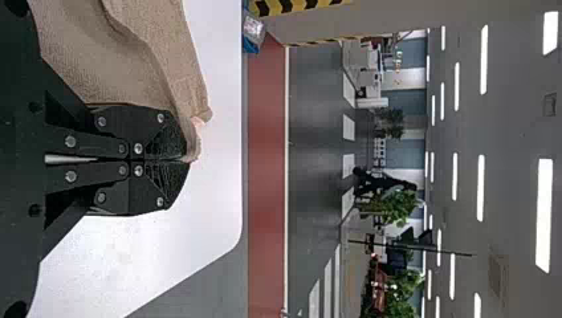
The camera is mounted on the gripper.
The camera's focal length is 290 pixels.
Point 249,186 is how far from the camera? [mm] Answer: Somewhere near 2337 millimetres.
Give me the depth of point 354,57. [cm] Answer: Around 692.3 centimetres.
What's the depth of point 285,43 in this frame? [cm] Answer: About 282.8 centimetres from the camera.
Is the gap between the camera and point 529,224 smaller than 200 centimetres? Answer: No
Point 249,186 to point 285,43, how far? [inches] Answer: I'd say 58.1 inches.
